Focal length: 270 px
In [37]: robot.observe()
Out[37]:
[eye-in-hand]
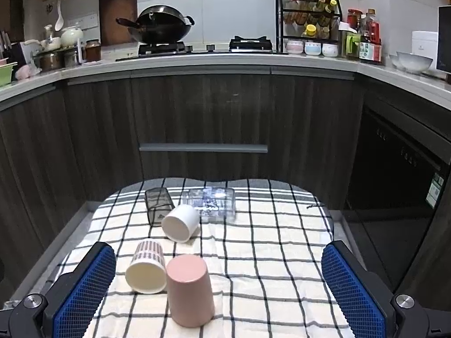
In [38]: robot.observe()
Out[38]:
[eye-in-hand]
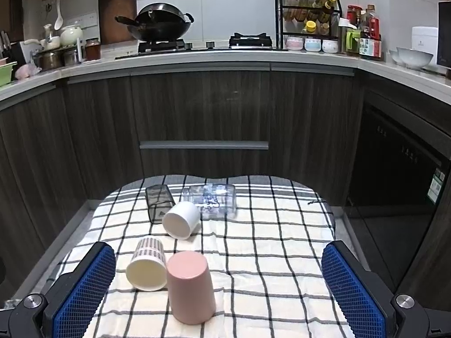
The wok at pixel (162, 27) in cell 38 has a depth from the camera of 116.4 centimeters.
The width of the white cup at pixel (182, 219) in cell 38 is 8.7 centimeters.
